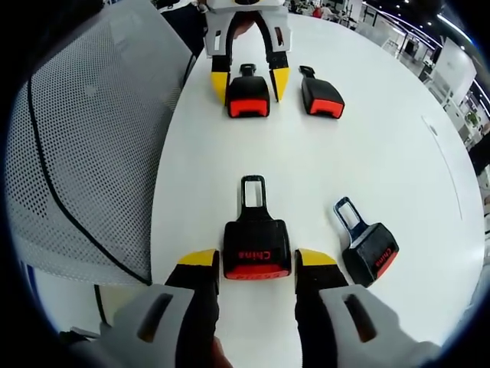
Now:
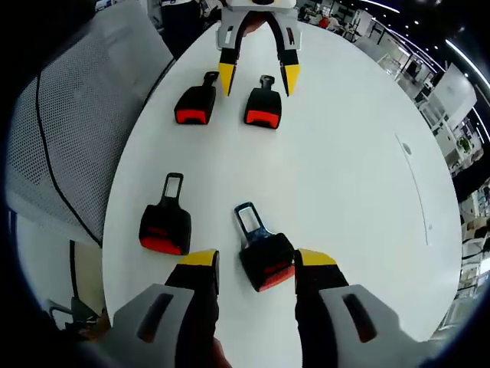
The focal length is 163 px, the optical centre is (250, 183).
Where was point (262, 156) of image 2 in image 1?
[335, 149]
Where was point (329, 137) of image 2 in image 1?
[377, 126]
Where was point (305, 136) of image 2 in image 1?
[360, 126]
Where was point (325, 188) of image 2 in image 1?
[388, 175]
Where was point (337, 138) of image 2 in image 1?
[382, 126]
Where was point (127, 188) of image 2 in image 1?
[183, 204]
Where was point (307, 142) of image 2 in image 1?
[363, 132]
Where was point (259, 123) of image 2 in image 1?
[322, 115]
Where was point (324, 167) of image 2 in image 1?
[383, 155]
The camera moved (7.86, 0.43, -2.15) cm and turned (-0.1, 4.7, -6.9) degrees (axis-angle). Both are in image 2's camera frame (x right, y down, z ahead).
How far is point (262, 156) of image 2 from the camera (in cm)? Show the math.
Match in image 1: (335, 149)
Lens distortion: too large to triangulate
Estimated depth: about 20.7 cm
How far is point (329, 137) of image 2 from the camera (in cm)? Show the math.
Match in image 1: (377, 126)
Lens distortion: too large to triangulate
Estimated depth: about 24.4 cm
